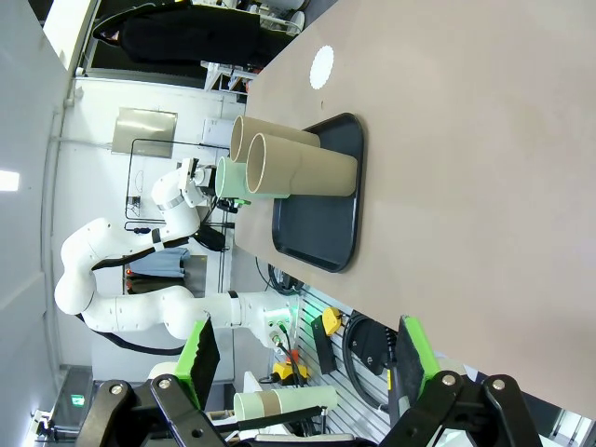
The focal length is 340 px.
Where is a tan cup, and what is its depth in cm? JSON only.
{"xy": [282, 167], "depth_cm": 44.4}
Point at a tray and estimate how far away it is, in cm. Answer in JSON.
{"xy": [315, 227], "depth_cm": 63.4}
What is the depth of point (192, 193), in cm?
81.4
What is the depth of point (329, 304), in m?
0.86
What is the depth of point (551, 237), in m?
0.24
